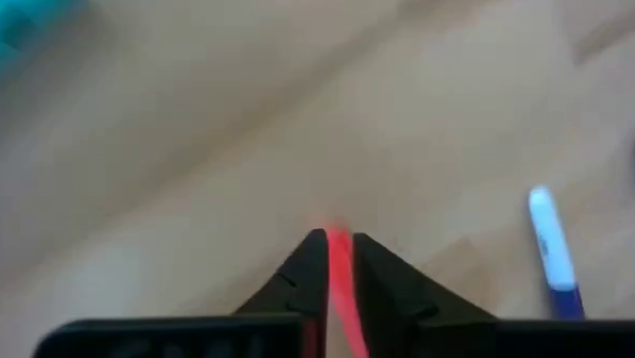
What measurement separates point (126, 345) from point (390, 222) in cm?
13.3

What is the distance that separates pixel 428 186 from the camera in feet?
0.512

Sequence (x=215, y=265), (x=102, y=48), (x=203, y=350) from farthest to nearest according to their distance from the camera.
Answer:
(x=215, y=265) > (x=102, y=48) > (x=203, y=350)

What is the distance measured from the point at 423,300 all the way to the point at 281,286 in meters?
0.028

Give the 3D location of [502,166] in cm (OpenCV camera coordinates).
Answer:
(8.5, -0.6, 15.9)

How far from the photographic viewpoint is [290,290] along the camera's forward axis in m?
0.067

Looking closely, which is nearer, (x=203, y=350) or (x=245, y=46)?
(x=203, y=350)

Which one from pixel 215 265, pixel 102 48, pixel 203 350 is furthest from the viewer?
pixel 215 265

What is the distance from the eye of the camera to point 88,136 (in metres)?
0.133

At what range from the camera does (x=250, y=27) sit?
0.132 metres

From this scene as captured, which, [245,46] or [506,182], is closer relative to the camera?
[245,46]

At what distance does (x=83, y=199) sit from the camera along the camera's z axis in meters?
0.137

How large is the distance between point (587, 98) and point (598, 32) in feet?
0.091

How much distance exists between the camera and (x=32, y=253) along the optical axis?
13.9 centimetres

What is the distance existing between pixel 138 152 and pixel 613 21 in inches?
8.19

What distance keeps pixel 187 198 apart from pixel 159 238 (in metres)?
0.022

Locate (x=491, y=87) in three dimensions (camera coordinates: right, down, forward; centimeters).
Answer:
(7.5, -3.9, 15.0)

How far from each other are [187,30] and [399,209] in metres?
0.114

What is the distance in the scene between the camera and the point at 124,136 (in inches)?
5.30

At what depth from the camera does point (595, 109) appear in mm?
159

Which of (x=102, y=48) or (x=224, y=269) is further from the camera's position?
(x=224, y=269)

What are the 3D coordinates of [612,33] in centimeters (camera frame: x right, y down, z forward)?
(12.9, -6.3, 15.2)

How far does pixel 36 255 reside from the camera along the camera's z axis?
0.458 ft
